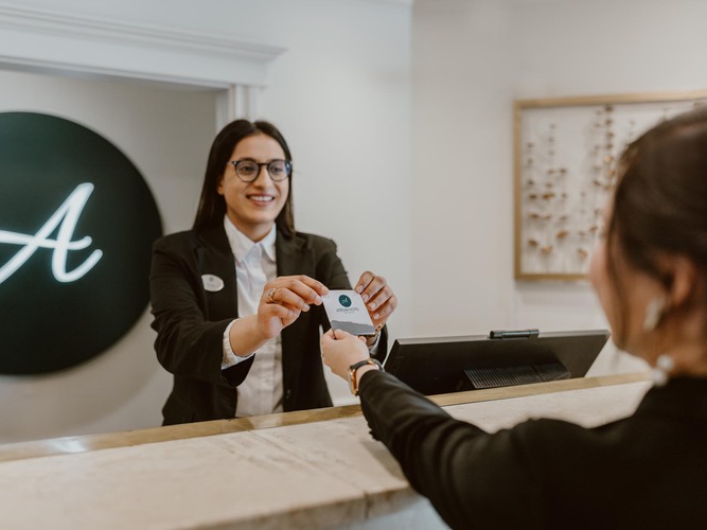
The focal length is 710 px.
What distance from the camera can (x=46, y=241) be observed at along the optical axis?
375cm

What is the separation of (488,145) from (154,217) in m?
1.95

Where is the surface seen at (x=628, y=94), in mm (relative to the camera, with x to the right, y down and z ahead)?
(1411, -874, 3658)

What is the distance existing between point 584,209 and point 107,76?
7.93 feet

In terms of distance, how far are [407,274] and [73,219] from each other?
1.84m

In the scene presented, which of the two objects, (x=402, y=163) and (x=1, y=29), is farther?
(x=402, y=163)

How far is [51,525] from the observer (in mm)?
771

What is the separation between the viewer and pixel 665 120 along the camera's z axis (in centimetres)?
78

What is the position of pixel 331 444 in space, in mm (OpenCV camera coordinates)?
(-35, 286, 1129)

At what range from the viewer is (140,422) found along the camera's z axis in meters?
4.17

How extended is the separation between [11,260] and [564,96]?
119 inches

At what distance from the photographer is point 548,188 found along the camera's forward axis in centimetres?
375

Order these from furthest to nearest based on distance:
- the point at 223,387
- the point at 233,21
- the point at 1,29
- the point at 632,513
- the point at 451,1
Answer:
the point at 451,1
the point at 233,21
the point at 1,29
the point at 223,387
the point at 632,513

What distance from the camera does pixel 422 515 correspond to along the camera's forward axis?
1.12 meters

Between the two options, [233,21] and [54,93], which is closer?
[233,21]

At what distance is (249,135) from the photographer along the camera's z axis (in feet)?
7.30

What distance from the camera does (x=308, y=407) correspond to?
212 cm

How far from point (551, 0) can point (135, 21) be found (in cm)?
215

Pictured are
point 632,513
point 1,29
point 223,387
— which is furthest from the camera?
point 1,29

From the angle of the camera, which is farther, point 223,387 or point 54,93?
point 54,93

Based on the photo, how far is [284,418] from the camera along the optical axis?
4.34 feet

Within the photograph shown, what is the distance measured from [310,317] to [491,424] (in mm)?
965

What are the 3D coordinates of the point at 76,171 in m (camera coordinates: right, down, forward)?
(-1.52, -0.51, 3.88)
